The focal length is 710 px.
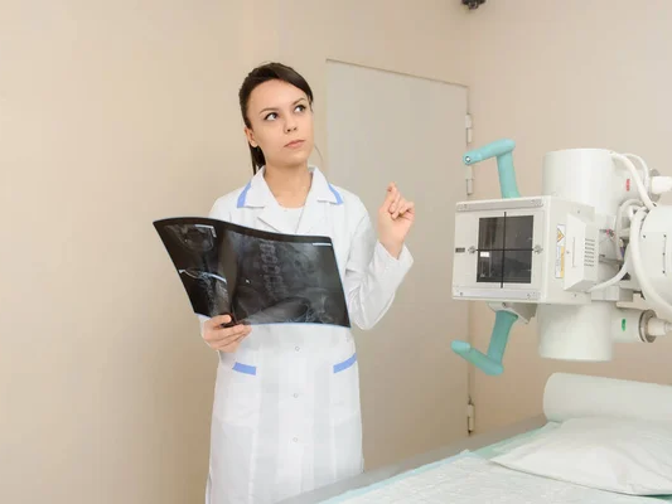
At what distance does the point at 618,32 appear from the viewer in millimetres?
2511

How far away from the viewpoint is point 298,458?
147 cm

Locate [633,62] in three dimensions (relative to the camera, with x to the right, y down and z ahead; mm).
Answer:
(1038, -662, 2473)

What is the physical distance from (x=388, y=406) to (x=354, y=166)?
91 cm

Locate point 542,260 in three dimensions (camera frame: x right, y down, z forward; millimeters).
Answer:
(323, 13, 1108)

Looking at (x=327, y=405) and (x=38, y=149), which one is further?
(x=38, y=149)

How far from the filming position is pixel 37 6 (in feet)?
6.23

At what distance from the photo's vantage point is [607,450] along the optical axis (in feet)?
4.46

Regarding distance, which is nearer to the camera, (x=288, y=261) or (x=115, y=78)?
(x=288, y=261)

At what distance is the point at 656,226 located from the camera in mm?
1149

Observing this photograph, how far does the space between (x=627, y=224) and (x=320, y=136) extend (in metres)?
1.36

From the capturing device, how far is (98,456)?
6.59 feet

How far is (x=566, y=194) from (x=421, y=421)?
5.89ft

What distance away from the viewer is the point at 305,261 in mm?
1271

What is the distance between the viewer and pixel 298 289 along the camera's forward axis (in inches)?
51.2

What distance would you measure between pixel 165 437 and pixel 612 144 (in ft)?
5.93

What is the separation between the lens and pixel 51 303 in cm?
192

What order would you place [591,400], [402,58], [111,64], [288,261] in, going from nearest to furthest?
[288,261], [591,400], [111,64], [402,58]

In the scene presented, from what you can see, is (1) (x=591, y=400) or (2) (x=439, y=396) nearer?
(1) (x=591, y=400)

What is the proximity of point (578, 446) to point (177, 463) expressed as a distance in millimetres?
1258

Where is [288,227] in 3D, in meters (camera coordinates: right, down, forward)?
(-0.10, -0.05, 1.54)

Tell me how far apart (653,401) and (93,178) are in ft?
5.09

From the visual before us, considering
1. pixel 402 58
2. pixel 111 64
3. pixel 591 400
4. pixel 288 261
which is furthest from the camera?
pixel 402 58
